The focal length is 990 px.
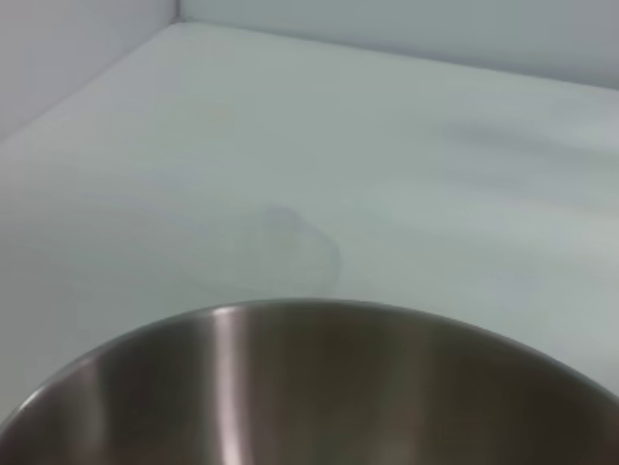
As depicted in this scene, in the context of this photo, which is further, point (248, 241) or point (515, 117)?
point (515, 117)

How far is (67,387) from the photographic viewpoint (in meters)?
0.32

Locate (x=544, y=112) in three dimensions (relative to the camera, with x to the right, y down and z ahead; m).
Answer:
(0.169, -0.086, 0.748)

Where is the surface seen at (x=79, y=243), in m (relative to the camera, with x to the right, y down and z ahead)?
(-0.131, 0.006, 0.559)

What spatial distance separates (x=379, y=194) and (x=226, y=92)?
0.18m

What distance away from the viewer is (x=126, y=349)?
0.34 m

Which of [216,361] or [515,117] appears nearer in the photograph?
[216,361]

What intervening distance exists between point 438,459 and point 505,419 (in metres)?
0.03

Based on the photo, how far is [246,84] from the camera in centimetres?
76.5

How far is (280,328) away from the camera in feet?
1.22

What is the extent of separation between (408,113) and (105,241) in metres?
0.27

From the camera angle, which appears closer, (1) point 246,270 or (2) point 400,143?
(1) point 246,270

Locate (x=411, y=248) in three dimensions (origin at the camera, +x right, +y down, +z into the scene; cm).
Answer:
(5.8, 0.9, 57.6)

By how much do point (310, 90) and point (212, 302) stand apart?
11.25 inches

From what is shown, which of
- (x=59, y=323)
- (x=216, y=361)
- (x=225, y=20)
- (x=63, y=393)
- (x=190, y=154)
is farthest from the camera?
(x=225, y=20)

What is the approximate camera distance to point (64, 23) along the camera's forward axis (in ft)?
2.29

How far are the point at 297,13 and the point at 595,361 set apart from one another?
448mm

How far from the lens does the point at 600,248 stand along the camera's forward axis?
1.930 ft

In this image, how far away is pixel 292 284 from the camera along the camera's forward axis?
0.54 metres

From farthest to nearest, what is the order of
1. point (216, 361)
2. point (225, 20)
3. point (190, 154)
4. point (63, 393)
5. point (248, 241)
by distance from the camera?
point (225, 20) > point (190, 154) > point (248, 241) > point (216, 361) > point (63, 393)

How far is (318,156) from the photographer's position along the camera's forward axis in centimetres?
66.9

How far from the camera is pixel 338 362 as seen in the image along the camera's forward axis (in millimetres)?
373

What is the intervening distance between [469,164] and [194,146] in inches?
7.16
